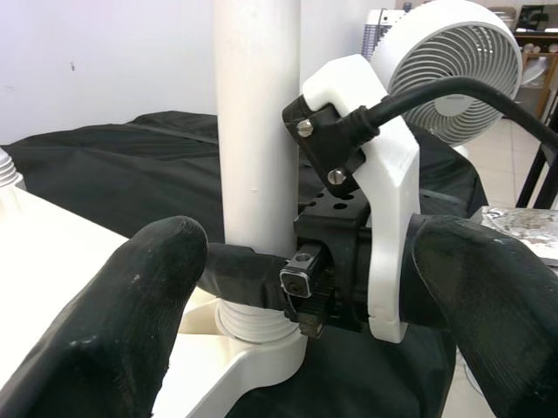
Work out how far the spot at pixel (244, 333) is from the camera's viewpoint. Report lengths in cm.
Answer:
20.0 cm, roughly.
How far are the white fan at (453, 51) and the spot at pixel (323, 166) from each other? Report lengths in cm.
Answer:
Estimated: 53.1 cm.
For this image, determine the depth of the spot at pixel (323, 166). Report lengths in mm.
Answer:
Roughly 135 mm.
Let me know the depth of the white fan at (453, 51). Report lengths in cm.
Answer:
The white fan at (453, 51) sits about 54.5 cm away.
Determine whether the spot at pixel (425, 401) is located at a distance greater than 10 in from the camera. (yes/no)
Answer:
no
